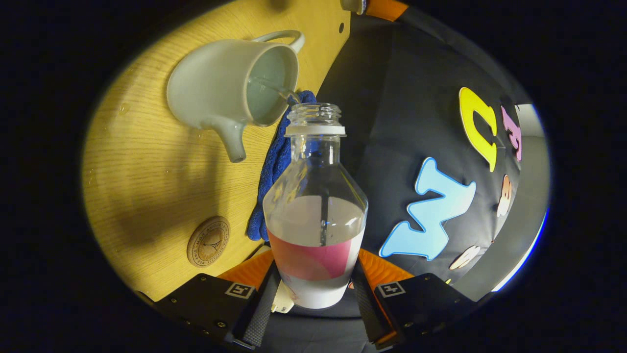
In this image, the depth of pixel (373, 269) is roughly 0.093 m.
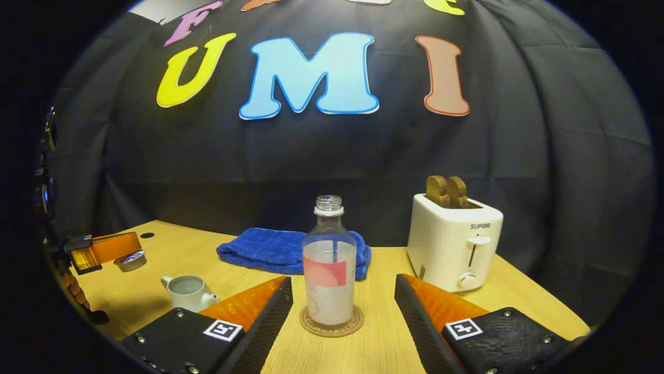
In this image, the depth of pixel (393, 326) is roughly 0.216 m.
